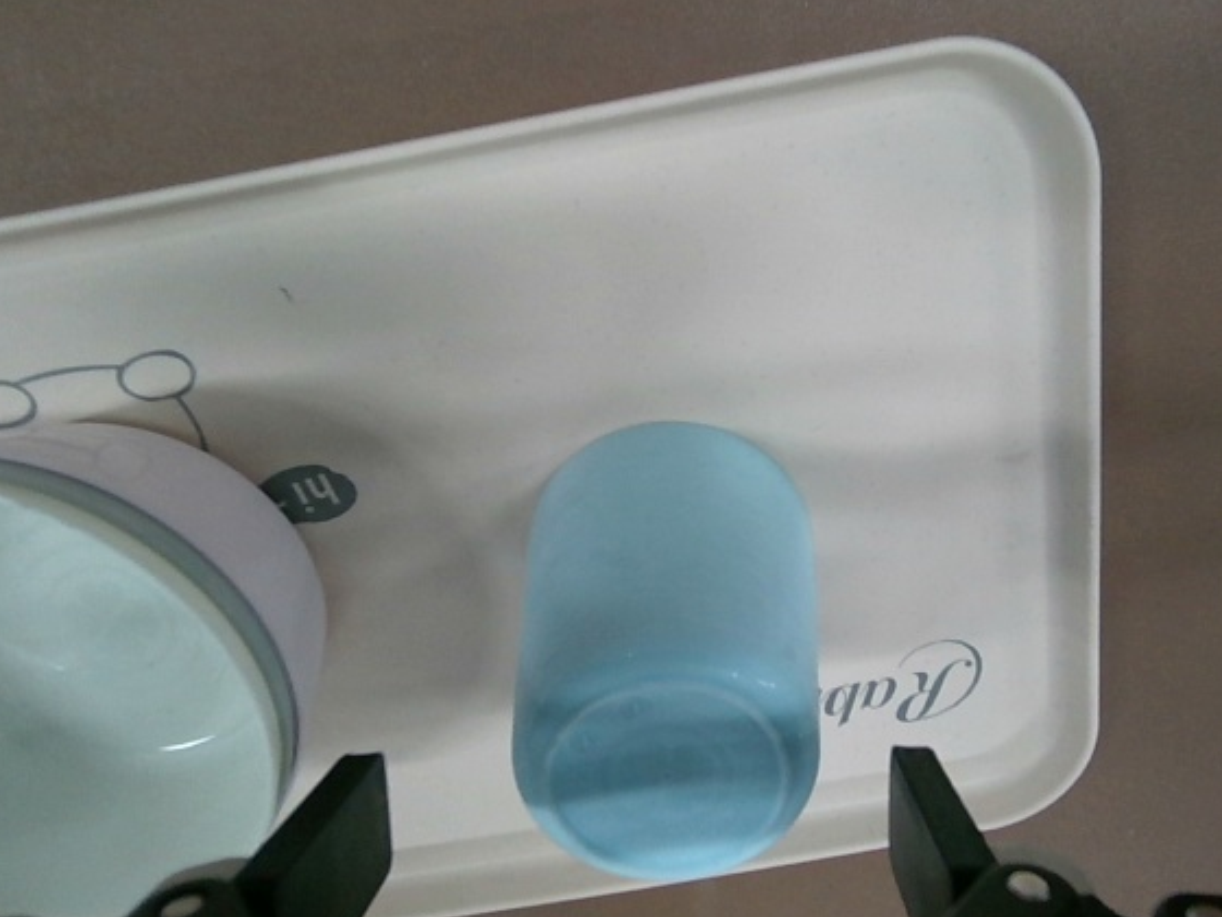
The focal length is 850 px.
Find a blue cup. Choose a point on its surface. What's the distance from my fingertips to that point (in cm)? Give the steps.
Where the fingertips would meet: at (643, 766), depth ≈ 16.4 cm
Blue cup: at (664, 645), depth ≈ 14.3 cm
Forward = object depth - fingertip depth = 14.3 - 16.4 = -2.1 cm
Right of the fingertips ≈ 0.5 cm
Down from the fingertips ≈ -2.9 cm
Distance = √(forward² + right² + down²) = √((-2.1)² + 0.5² + (-2.9)²) = 3.6 cm
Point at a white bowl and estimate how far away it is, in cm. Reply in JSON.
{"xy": [112, 699], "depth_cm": 22.2}
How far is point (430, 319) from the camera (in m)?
0.202
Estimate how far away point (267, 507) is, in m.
0.205
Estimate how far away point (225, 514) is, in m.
0.188
